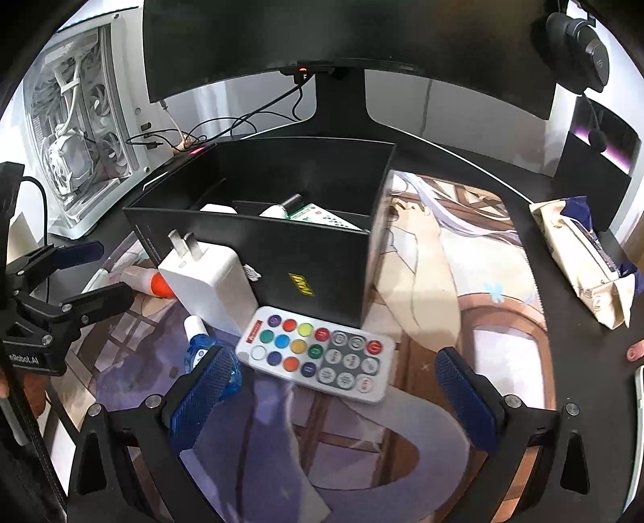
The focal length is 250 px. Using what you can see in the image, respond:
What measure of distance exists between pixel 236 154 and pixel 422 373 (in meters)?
0.234

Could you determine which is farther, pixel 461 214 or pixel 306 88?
pixel 306 88

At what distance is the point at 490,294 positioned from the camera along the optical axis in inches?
6.17

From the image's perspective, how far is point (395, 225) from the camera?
0.209m

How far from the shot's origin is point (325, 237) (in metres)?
0.095

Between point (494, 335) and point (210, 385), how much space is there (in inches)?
6.42

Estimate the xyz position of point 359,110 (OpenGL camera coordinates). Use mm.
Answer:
(47, 300, -361)

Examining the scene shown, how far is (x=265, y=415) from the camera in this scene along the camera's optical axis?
0.364 ft

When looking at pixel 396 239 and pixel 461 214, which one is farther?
pixel 461 214

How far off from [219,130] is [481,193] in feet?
2.042

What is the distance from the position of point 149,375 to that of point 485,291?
0.244 metres

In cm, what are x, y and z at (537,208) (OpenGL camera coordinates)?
(23.4, 8.2, -20.1)

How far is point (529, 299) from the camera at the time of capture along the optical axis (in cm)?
15.1

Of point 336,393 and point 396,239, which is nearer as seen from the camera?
point 336,393

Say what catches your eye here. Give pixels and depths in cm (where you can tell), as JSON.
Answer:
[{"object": "black box", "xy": [257, 236], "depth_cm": 10.6}, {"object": "cream pouch", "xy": [583, 262]}, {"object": "white charger plug", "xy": [209, 286], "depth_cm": 10.4}, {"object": "white PC case", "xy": [76, 120]}, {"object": "black speaker", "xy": [591, 157]}, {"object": "orange cap", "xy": [162, 287], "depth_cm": 15.0}]

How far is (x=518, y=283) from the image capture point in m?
0.161

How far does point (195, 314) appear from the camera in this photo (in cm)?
13.9

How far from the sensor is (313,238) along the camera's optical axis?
0.318ft
